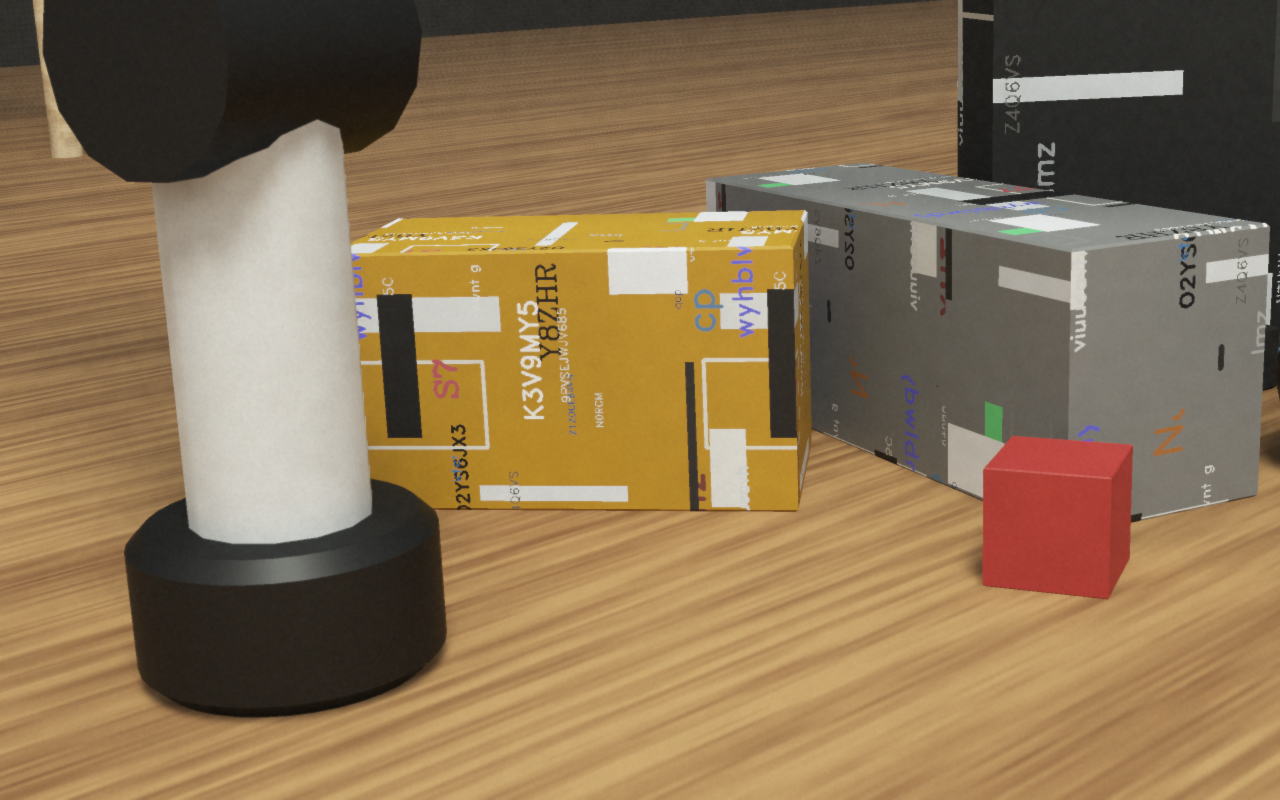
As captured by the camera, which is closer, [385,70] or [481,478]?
[385,70]

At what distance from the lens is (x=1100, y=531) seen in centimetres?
40.9

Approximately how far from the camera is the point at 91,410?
2.102ft

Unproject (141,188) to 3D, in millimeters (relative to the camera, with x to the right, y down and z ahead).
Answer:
(-383, -162, 1338)

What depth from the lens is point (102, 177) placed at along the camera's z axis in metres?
1.427

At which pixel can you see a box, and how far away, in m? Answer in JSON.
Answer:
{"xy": [588, 360], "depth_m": 0.486}

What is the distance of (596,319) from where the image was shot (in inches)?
18.99

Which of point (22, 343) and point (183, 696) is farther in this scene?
point (22, 343)

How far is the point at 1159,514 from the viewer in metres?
0.470

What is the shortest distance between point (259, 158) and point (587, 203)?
799 millimetres

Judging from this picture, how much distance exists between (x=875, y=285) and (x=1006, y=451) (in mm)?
107

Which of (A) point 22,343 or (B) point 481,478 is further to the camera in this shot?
(A) point 22,343

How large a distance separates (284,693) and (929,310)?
22.6 centimetres

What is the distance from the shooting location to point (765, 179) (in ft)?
1.983

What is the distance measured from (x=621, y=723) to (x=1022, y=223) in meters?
0.203

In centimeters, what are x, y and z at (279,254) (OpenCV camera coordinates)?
(-7.4, -3.0, 35.6)

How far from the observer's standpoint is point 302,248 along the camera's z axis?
358 millimetres

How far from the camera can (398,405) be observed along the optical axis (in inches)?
19.58
